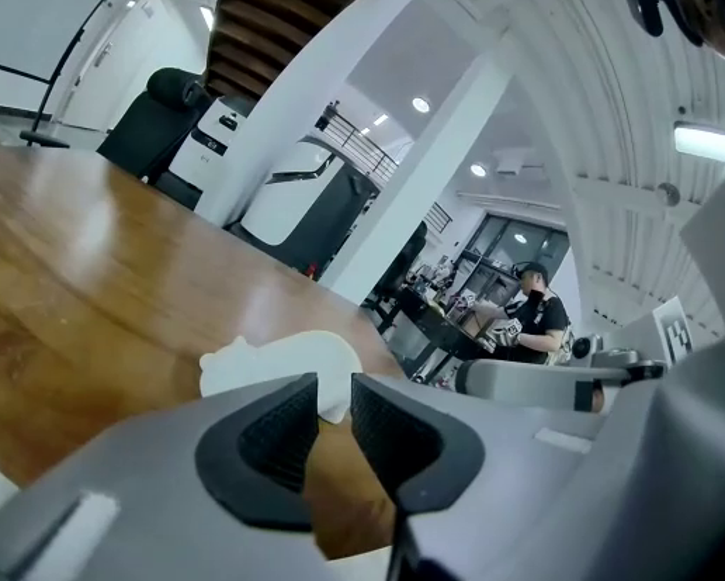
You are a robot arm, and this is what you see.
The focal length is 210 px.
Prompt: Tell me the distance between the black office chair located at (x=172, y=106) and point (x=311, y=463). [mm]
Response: Roughly 1082 millimetres

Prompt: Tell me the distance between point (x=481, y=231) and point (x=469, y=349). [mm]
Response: Roughly 6983 millimetres

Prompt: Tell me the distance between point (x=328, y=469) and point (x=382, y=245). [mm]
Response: Roughly 1025 millimetres

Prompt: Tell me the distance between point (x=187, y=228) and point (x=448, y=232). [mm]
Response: Roughly 7492 millimetres

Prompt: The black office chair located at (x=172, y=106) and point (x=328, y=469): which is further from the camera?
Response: The black office chair located at (x=172, y=106)

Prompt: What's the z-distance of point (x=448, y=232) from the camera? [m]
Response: Roughly 6.840 metres

